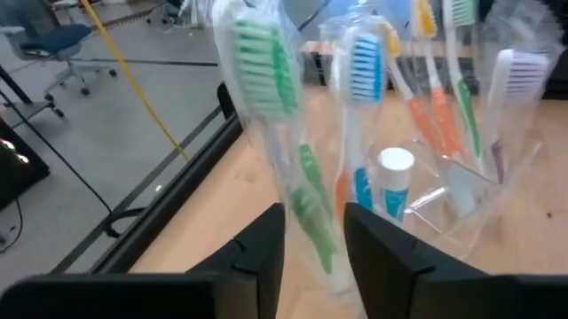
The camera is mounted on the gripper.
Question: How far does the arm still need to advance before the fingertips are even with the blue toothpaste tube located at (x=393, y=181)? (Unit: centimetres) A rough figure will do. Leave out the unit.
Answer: 7

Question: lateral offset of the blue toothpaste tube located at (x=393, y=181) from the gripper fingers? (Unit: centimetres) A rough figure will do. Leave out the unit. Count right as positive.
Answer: 6

